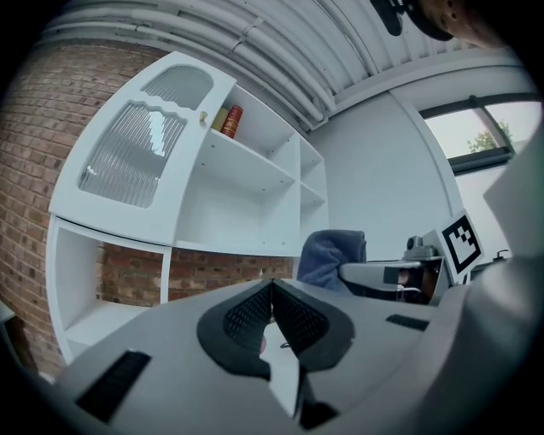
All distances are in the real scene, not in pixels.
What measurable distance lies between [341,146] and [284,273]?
49.41 inches

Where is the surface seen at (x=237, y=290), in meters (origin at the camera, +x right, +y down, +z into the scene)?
(-0.024, 0.051, 0.083)

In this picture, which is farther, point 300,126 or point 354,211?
point 300,126

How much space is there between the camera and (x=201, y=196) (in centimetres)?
49.8

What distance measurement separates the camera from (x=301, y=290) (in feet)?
0.273

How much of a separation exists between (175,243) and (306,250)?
0.256 meters

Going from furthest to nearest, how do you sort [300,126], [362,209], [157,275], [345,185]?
[300,126] → [345,185] → [362,209] → [157,275]

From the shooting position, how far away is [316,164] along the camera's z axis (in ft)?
2.753

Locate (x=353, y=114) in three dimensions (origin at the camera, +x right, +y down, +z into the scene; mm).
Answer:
(860, -1077, 999)

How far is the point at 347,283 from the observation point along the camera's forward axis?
141 millimetres

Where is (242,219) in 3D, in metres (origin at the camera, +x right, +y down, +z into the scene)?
(-0.146, 0.009, 0.619)

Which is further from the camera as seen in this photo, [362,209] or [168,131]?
[362,209]

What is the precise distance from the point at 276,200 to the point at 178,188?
1.468 ft

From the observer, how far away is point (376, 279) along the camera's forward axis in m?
0.116

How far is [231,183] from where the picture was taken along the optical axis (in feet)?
1.977

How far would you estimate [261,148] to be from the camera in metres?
0.752

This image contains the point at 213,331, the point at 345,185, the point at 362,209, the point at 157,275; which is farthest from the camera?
the point at 345,185

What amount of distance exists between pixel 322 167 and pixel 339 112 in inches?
39.98

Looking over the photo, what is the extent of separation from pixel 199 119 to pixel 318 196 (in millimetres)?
637

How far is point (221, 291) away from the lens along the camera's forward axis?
7.7 cm

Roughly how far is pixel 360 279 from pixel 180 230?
54.5 centimetres

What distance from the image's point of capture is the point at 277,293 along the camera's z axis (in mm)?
96

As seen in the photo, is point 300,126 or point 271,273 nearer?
point 271,273
